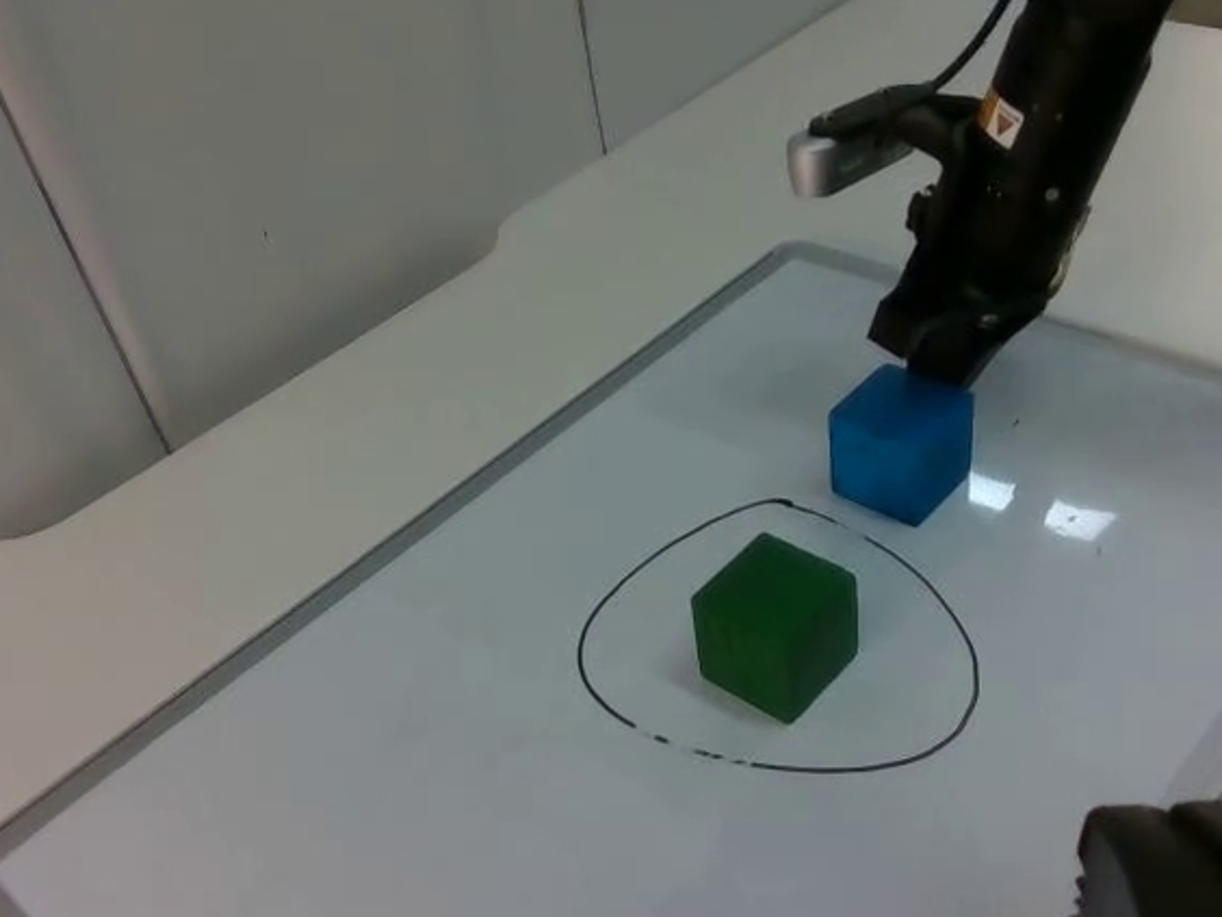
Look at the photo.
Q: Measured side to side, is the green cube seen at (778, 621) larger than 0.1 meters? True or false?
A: false
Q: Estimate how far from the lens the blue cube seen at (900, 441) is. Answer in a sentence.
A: The blue cube seen at (900, 441) is at a depth of 0.601 meters.
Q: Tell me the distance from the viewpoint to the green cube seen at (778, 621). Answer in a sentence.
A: The green cube seen at (778, 621) has a depth from the camera of 0.518 meters.
